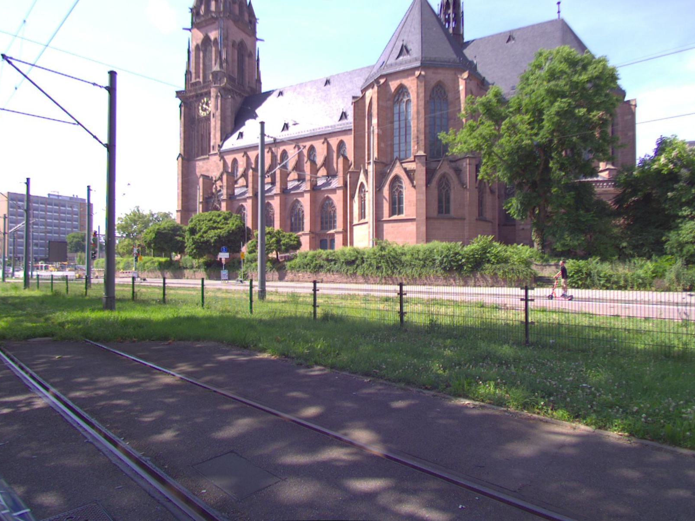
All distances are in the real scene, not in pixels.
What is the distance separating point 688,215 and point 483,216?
1762 centimetres

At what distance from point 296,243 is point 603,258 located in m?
26.5

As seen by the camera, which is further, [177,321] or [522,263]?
[522,263]

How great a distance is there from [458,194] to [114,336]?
37238 mm

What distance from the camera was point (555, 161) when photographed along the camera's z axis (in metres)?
30.5

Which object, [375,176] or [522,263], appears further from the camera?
[375,176]

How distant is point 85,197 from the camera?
30449 mm

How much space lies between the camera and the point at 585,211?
3456 centimetres

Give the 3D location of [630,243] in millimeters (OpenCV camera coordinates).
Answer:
(19882, -1187, 31404)

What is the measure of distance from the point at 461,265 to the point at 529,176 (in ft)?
26.7

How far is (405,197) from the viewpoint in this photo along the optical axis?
41.7 m

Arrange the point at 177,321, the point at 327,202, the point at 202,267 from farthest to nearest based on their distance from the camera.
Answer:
the point at 327,202 > the point at 202,267 > the point at 177,321

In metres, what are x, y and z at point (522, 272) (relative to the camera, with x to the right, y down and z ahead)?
(11.71, 0.80, 29.55)

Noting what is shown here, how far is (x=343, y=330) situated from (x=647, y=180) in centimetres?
3240

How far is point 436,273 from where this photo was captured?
32801 millimetres

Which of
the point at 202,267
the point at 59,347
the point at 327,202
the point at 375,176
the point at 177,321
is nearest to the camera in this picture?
the point at 59,347

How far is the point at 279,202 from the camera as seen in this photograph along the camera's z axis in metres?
60.6

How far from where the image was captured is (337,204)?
2204 inches

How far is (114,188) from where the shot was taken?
532 inches

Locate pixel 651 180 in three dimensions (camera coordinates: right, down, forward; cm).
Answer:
(2216, -570, 3259)

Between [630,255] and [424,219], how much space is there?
1617 centimetres

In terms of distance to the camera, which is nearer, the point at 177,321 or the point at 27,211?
the point at 177,321

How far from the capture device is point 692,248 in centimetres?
2746
